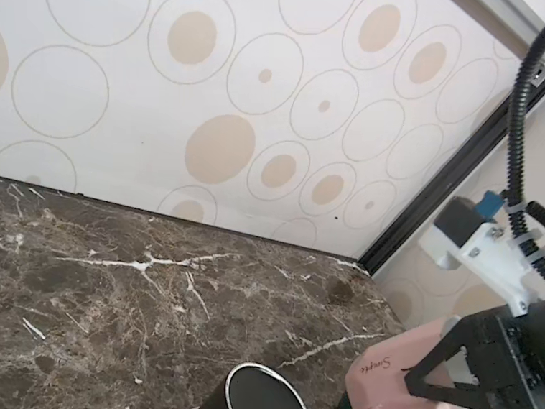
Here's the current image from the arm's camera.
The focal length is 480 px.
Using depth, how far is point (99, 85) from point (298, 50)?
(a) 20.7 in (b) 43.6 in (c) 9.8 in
(c)
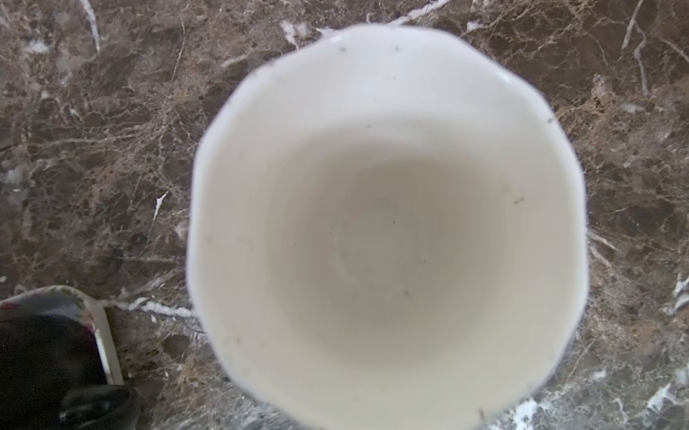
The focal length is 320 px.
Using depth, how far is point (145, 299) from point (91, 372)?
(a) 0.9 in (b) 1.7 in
(b)
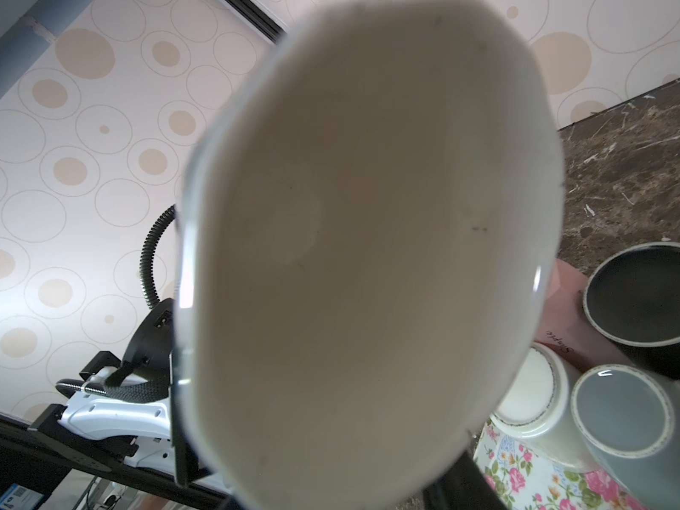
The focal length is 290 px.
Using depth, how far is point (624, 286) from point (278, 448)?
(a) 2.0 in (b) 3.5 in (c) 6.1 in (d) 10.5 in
(d)
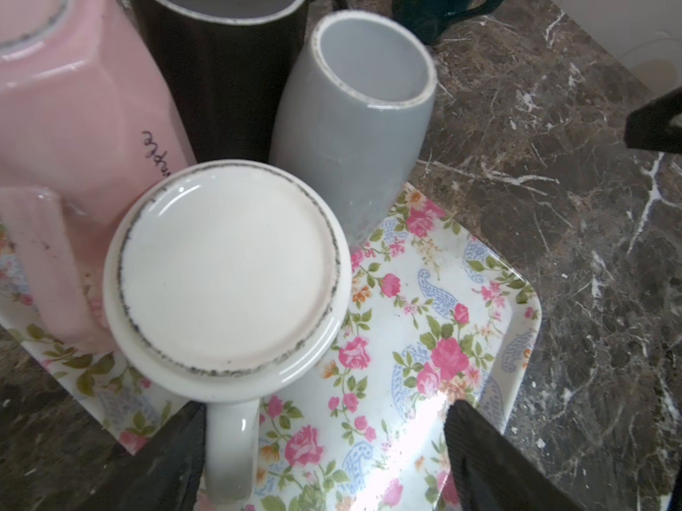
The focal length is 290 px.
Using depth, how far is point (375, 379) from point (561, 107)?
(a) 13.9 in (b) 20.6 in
(a)
